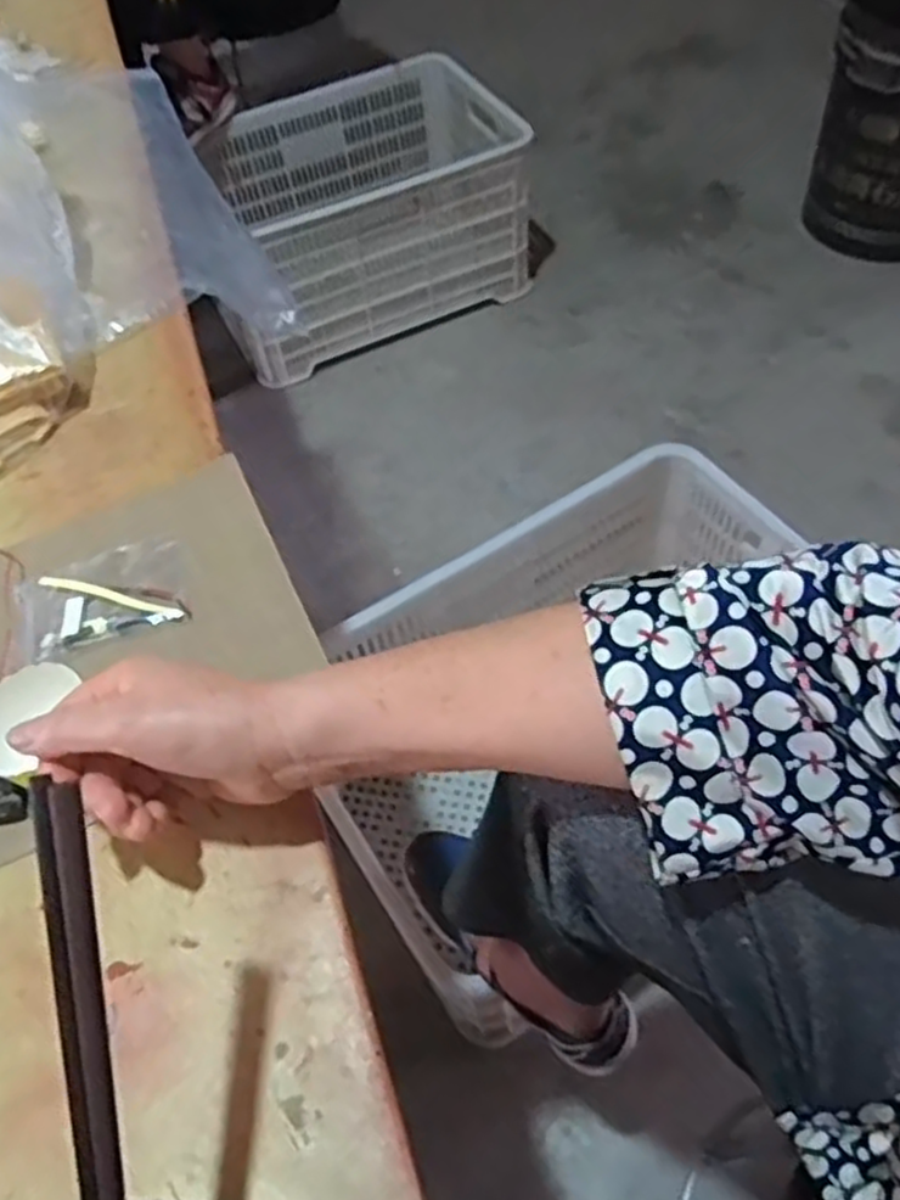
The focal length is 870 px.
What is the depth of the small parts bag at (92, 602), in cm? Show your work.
Endpoints: (20, 620), (185, 574)
Physical span ≈ 10.1 cm
Span in pixels = √((185 - 20)² + (620 - 574)²) = 171 px
Distance = focal length × physical span / span in pixels = 870 × 10.1 / 171 = 51.4 cm
